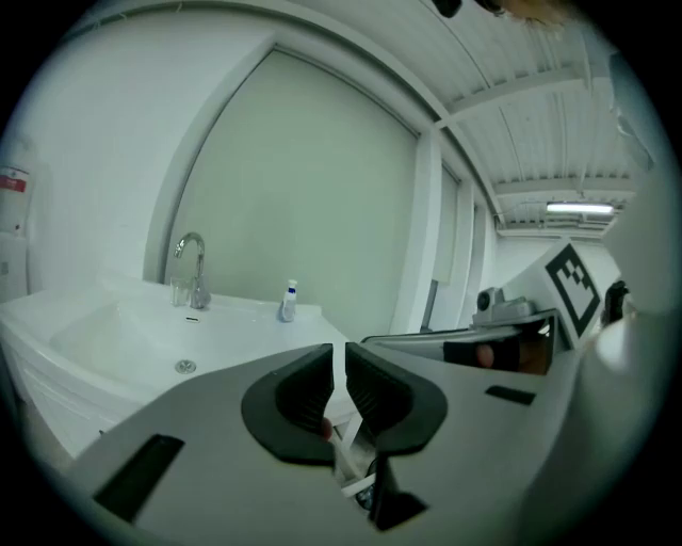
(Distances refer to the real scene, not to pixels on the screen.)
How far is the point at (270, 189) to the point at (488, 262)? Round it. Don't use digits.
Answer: three hundred twenty-five centimetres
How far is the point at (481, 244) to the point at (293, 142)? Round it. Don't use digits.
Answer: two hundred eighty-nine centimetres
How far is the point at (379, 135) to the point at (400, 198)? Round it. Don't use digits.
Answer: fifty-five centimetres
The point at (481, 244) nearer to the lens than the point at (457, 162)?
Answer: no
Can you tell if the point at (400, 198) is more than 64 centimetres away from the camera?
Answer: yes
